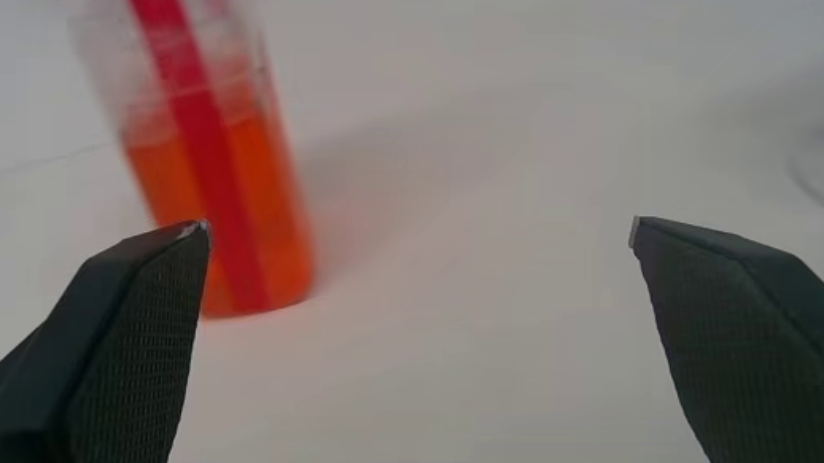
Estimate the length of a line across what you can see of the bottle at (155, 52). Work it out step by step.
Real span ≈ 4.6 cm
Endpoints: (87, 67), (258, 30)
Span in pixels = sqrt((258 - 87)^2 + (67 - 30)^2) = 175 px
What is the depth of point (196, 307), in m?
0.097
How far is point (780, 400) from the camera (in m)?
0.067
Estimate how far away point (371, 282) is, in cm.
20.8
